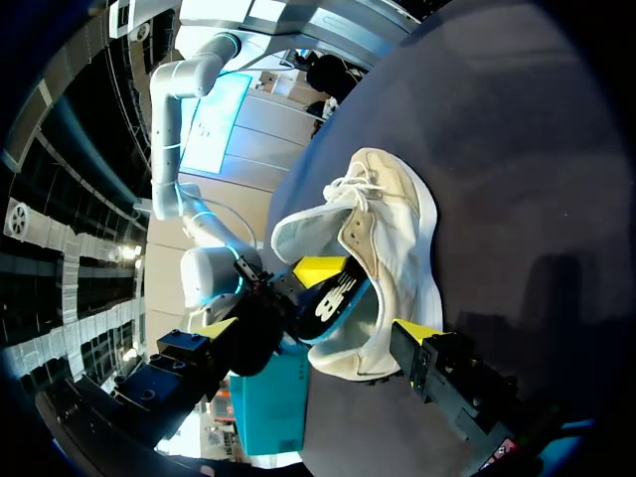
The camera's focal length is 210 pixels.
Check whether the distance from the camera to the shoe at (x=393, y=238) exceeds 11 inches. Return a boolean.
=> false
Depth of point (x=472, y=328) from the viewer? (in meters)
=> 0.14 meters
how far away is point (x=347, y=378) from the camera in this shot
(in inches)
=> 6 inches
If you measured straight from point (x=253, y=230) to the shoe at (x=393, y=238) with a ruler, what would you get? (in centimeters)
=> 219 centimeters
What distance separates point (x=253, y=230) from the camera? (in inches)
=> 88 inches
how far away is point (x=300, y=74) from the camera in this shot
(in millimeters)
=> 2429 millimeters
